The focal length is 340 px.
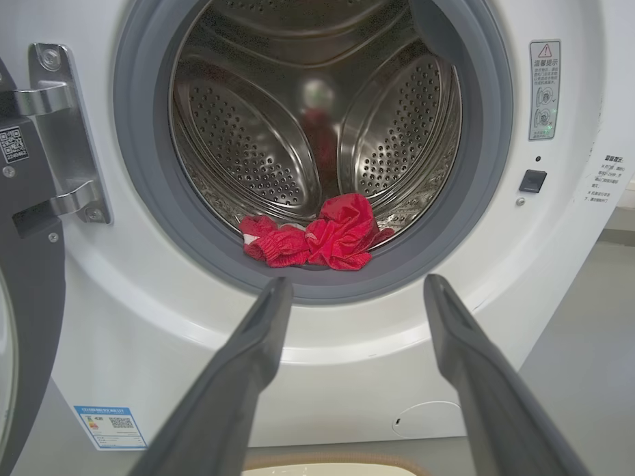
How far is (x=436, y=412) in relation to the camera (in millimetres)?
453

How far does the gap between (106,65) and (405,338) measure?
14.67 inches

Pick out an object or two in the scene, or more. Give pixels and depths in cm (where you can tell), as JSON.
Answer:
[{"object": "metal hinge", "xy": [63, 130], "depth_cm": 25.5}, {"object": "steel drum", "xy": [247, 130]}]

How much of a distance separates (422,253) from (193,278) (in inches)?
9.02

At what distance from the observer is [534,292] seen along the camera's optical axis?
13.42 inches

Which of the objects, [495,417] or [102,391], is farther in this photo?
[102,391]

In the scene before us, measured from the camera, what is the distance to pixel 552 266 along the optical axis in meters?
0.32

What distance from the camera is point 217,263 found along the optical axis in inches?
13.21

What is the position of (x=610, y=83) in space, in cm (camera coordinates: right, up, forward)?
(22.9, 12.2, 22.9)

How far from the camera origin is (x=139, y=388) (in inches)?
15.80

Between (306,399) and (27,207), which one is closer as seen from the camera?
(27,207)

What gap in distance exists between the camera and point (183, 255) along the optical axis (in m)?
0.33

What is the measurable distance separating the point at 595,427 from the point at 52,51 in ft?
2.86

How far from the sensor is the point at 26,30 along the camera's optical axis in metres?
0.23

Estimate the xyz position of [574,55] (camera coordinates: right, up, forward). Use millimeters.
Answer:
(200, 144, 232)

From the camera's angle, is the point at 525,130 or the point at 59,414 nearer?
the point at 525,130

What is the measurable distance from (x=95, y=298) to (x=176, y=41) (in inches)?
9.38

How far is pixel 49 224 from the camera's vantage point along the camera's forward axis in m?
0.25
